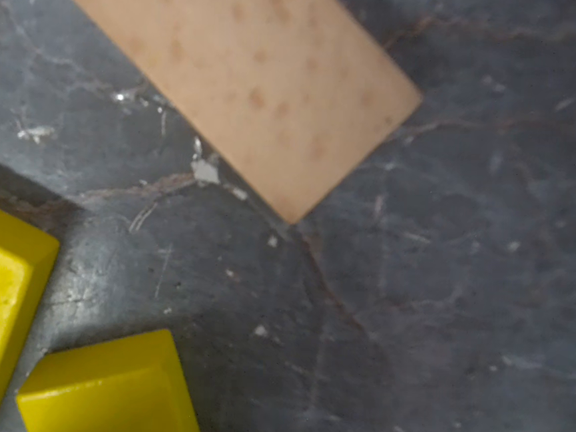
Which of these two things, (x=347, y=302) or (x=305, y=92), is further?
(x=347, y=302)

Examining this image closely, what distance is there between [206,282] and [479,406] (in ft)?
0.188

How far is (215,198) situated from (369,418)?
0.053 metres

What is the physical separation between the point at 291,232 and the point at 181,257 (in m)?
0.021

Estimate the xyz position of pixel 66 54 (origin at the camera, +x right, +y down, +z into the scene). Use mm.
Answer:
(-40, -28, 75)

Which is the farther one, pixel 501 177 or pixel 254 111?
pixel 501 177

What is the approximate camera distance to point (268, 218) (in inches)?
3.46

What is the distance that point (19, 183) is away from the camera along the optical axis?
0.078 m

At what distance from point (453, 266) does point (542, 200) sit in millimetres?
17

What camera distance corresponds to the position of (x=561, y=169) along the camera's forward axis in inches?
3.71

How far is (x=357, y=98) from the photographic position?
0.071 m

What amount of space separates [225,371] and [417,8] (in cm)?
6.9

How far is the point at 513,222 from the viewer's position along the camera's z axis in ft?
0.311

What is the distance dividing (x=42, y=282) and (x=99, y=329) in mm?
16

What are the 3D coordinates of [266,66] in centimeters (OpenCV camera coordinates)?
(-0.4, -2.0, 6.8)

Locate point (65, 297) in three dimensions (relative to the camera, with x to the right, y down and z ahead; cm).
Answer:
(-4.6, 1.6, 8.4)

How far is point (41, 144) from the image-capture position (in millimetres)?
77

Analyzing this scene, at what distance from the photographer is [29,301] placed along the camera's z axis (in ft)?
0.238

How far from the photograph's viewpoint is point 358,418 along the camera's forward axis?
99mm

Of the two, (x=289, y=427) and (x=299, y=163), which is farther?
(x=289, y=427)

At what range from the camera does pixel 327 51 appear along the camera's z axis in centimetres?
6.9
